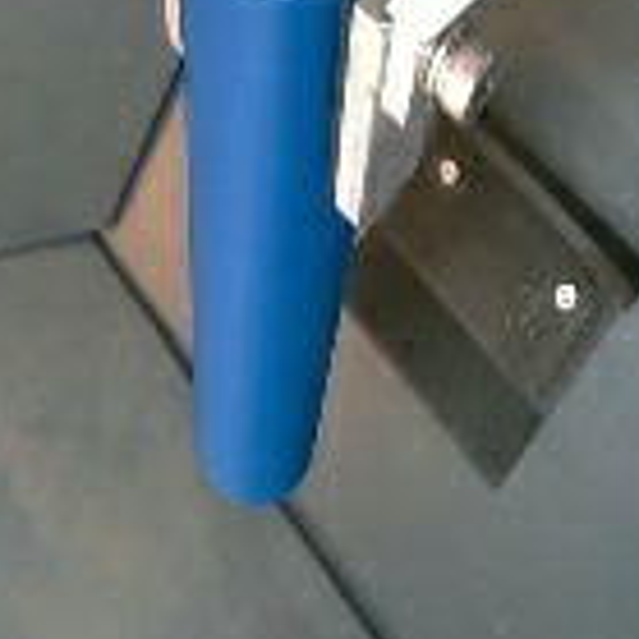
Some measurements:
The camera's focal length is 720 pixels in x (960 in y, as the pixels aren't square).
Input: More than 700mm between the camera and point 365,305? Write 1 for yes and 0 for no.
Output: 0
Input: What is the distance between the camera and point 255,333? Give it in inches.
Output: around 6.9in
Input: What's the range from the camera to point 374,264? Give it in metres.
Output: around 0.405m
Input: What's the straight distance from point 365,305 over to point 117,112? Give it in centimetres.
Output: around 20.2cm
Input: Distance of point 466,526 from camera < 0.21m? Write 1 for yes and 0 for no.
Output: 0
